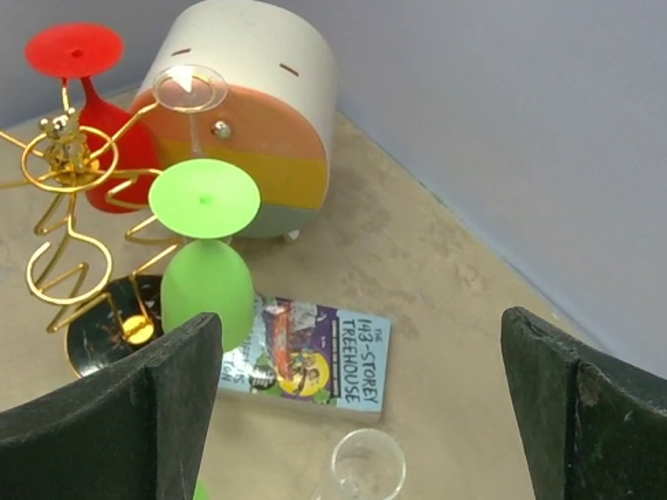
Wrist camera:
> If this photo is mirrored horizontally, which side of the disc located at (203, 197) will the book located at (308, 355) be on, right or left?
left
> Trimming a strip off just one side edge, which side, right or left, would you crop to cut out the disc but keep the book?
left
